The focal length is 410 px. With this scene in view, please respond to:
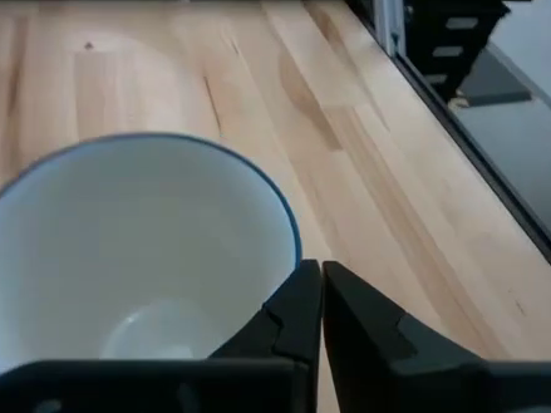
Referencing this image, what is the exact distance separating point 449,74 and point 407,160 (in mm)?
377

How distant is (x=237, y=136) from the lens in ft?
0.91

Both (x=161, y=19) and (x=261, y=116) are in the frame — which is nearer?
(x=261, y=116)

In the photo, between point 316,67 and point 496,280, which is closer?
point 496,280

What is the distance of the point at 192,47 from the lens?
333 mm

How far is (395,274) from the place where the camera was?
231 mm

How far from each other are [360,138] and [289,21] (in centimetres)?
15.9

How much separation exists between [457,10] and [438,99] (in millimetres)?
261

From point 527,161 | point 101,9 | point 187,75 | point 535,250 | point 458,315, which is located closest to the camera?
point 458,315

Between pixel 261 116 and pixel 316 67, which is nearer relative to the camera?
pixel 261 116

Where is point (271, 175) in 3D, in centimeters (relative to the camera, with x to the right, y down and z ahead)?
(-0.2, -2.0, 26.1)

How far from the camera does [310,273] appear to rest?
96 mm

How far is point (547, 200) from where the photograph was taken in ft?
5.17

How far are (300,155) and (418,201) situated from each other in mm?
85

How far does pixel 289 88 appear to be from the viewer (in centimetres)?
32.0

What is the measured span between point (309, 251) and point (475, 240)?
0.11 m

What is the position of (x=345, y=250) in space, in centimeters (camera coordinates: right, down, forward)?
(4.1, 2.5, 23.6)

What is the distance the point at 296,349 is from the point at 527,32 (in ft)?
9.31

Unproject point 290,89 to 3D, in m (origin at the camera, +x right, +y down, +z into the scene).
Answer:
(0.012, -0.092, 0.319)

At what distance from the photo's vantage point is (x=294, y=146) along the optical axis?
0.28 meters

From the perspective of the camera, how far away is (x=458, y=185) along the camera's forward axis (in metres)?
0.28

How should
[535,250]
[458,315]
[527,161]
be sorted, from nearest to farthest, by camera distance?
[458,315] < [535,250] < [527,161]

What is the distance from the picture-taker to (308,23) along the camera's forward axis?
0.39 metres
